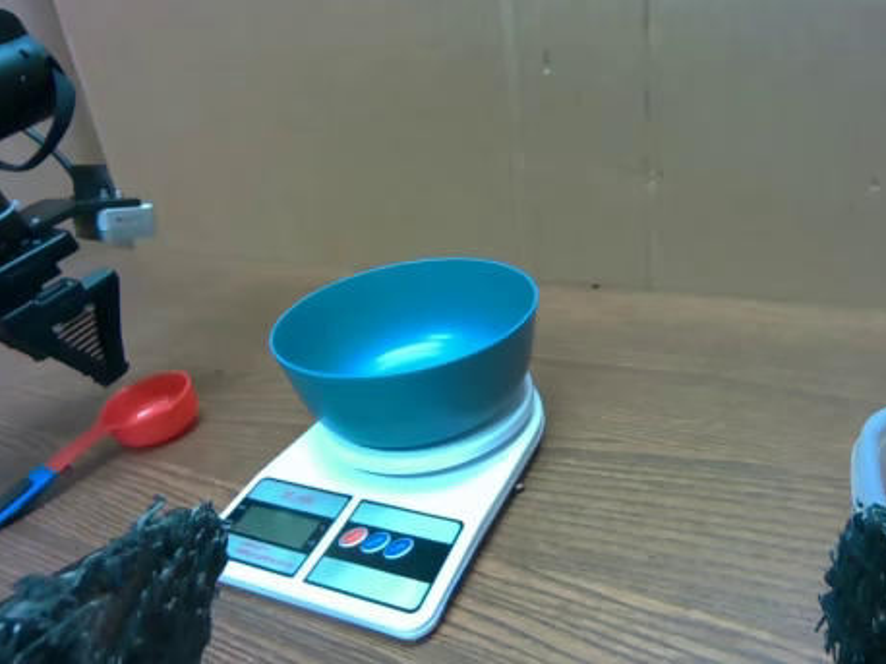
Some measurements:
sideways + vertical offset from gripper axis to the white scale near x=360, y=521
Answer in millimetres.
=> Left by 97 millimetres; down by 178 millimetres
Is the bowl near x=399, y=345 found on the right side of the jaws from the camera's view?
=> No
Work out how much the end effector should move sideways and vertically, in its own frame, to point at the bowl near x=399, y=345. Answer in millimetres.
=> Left by 103 millimetres; down by 147 millimetres
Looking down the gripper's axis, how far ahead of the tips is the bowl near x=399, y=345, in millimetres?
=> About 345 millimetres
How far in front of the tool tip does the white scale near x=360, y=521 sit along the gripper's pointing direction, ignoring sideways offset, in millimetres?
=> About 195 millimetres
